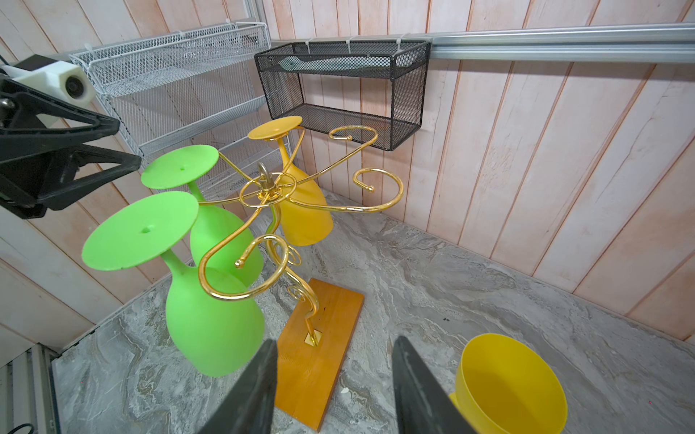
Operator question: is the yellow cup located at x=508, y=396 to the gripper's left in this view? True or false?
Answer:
False.
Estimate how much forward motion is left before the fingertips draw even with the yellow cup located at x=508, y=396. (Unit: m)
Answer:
0.098m.
